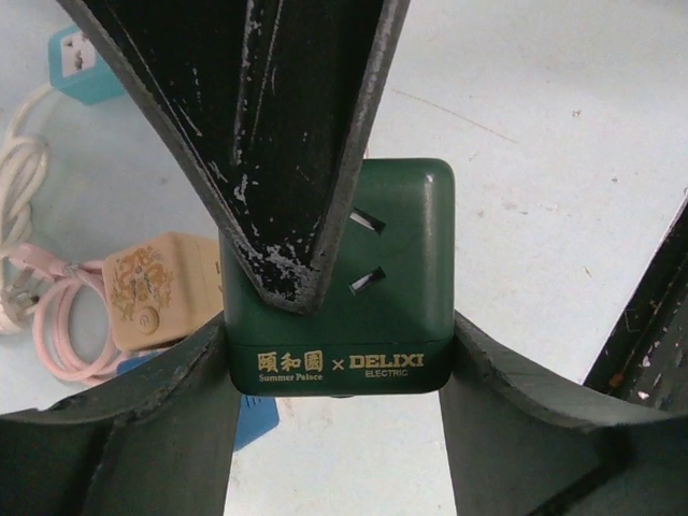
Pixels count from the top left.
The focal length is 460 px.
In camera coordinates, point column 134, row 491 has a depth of 7.0 cm.
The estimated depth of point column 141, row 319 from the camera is 24.6 cm.
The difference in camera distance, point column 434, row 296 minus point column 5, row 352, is -28.8 cm.
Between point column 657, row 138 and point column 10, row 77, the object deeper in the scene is point column 10, row 77.
